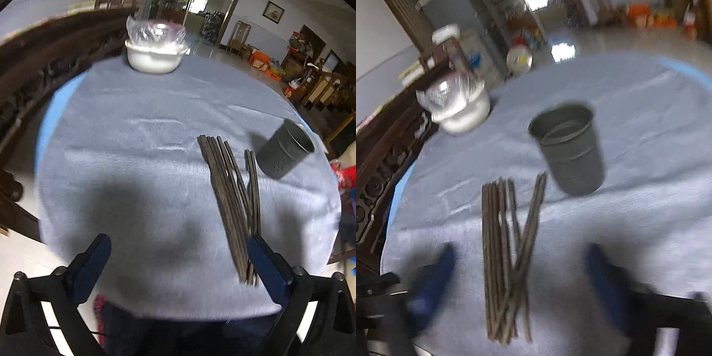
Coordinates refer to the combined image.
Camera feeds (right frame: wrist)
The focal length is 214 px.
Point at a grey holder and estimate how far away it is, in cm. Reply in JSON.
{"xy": [568, 147], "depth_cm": 22.6}
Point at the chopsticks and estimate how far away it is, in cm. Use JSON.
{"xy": [506, 255], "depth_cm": 27.5}
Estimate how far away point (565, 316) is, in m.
0.191
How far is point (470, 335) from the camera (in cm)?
21.3
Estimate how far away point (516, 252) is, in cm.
27.0
